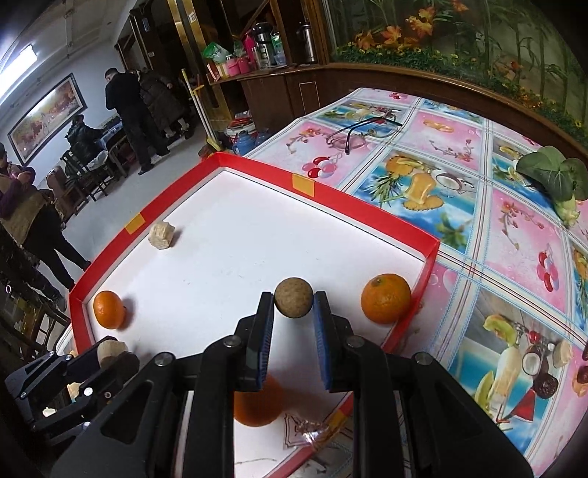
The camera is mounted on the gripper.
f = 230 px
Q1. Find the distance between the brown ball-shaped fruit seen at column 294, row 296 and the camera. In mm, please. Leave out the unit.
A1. 115

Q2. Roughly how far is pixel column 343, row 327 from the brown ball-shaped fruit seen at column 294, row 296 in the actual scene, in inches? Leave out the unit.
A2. 1.3

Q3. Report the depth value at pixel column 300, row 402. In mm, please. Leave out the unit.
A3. 108

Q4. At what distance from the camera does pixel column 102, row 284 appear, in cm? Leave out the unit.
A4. 19.0

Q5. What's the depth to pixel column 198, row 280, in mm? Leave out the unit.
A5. 173

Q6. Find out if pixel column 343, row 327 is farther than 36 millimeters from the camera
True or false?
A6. True.

